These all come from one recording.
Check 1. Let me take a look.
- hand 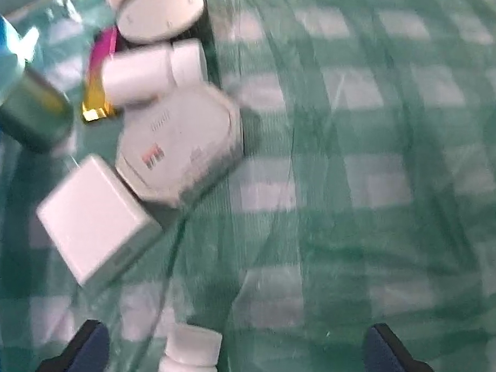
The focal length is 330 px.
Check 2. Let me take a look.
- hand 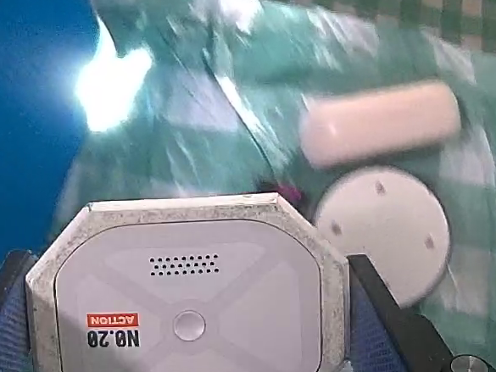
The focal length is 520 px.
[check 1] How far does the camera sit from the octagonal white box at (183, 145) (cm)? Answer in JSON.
{"answer_cm": 15.9}
